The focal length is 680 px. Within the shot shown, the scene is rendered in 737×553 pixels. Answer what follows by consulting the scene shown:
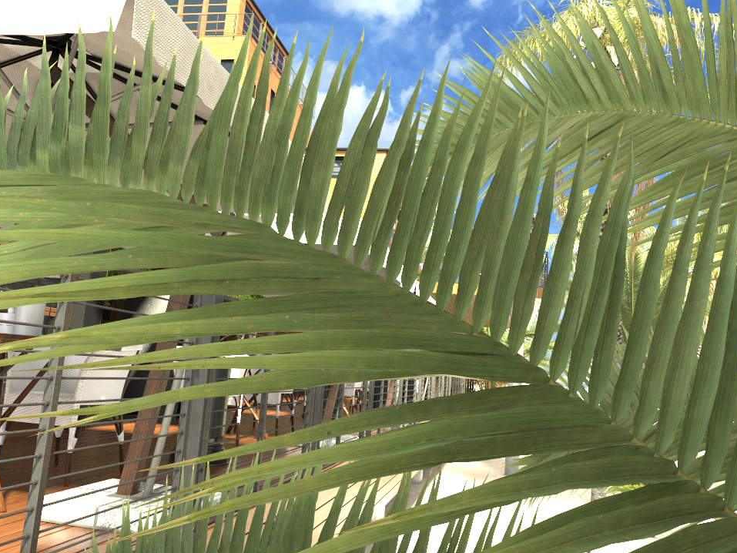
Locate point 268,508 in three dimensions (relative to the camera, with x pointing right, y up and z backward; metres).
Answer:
(-0.54, -1.24, -3.70)

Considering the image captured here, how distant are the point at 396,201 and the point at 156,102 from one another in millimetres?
3543

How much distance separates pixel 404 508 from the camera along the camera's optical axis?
115 cm

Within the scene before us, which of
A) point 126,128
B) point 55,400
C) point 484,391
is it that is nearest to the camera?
point 484,391

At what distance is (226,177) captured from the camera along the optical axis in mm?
695

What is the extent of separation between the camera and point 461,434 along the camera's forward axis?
0.38 meters

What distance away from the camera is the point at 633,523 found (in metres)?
0.36

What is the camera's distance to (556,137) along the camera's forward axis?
1.57m

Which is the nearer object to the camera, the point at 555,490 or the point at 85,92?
the point at 555,490

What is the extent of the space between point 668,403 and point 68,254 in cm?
49

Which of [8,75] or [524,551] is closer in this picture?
[524,551]

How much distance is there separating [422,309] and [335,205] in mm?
173

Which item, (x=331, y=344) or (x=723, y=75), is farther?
(x=723, y=75)

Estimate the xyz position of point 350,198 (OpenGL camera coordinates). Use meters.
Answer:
(-0.02, 0.08, -0.66)

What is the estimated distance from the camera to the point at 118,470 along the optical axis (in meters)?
4.21

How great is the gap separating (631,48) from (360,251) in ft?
3.46

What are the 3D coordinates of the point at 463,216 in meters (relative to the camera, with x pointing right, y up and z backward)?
(0.09, 0.05, -0.62)

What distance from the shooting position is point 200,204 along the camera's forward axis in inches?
27.4

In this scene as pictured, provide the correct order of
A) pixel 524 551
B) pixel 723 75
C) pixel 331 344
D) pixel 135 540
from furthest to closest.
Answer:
pixel 135 540 > pixel 723 75 > pixel 331 344 > pixel 524 551

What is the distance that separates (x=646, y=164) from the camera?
129cm

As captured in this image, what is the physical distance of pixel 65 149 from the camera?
0.81 m

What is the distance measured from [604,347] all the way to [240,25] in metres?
34.7

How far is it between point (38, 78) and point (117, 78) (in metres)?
0.49
